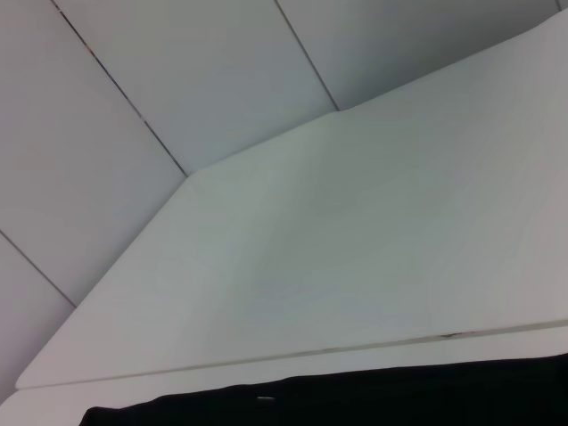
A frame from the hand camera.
<question>From where the camera sits, does the spot at <219, 159> lie nearer than the spot at <267, 395>?</question>
<answer>no</answer>
<question>From where the camera sits, does the spot at <528, 273> lie nearer than the spot at <87, 110>?</question>
<answer>yes</answer>
<question>From where the camera sits, does the spot at <519, 373> lie nearer than the spot at <425, 348>?</question>
<answer>yes</answer>
<question>I need to know if the spot at <318, 28> is closer than 200 centimetres to the camera.</question>
<answer>yes</answer>
<question>How far is the spot at <219, 159> from the spot at <519, 373>?</question>
<answer>90.4 centimetres</answer>
